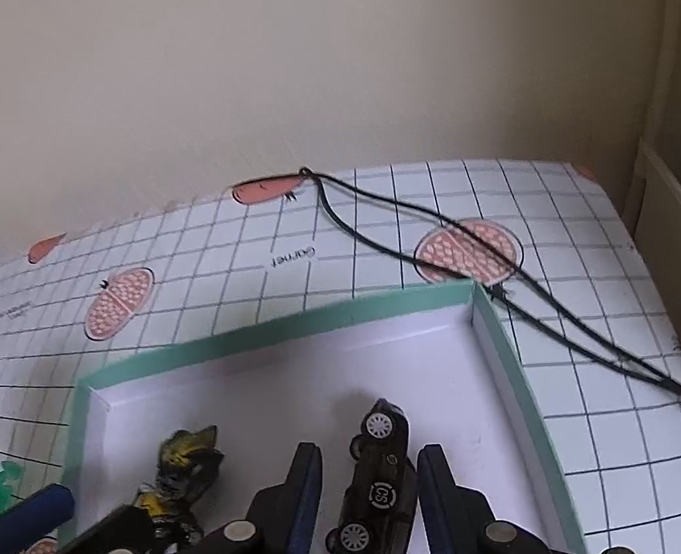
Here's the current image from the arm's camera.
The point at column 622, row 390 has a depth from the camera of 16.6 centimeters.
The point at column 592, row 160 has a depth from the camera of 34.7 centimeters.
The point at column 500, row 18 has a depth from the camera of 27.3 centimeters.
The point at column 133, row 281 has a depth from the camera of 29.9 centimeters.
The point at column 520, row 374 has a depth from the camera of 15.4 centimeters.
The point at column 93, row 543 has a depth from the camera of 8.8 centimeters.
